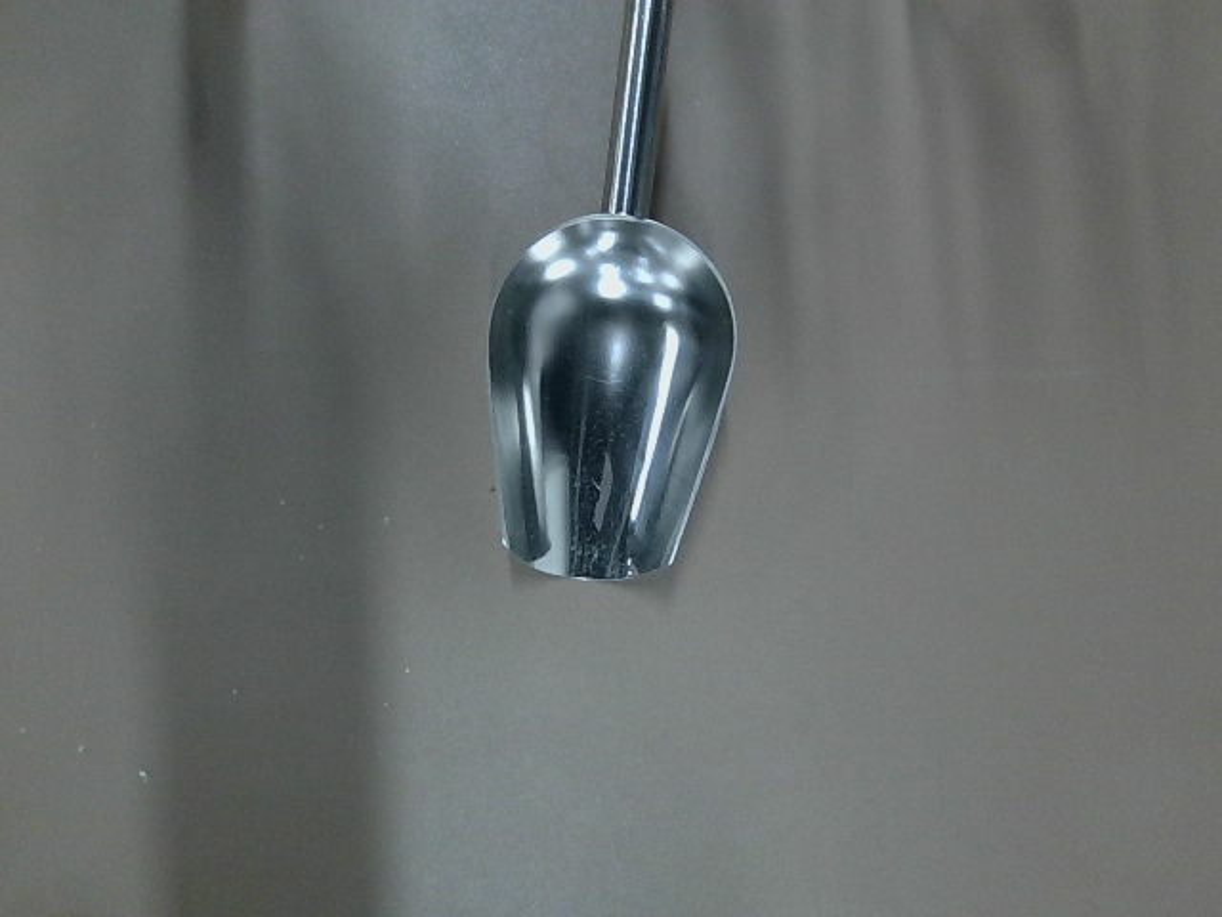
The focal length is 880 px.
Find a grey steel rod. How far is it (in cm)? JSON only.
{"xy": [638, 134], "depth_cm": 33.8}
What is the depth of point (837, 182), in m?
0.391
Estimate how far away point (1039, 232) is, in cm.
39.7
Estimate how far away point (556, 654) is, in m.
0.373
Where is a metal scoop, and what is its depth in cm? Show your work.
Pixel: (613, 316)
Edge pixels: (501, 289), (724, 289)
Apparent size = 724 − 501 = 223 px
True size ≈ 8.6 cm
Depth = focal length × true size ÷ apparent size = 880 × 8.6 ÷ 223 = 33.9 cm
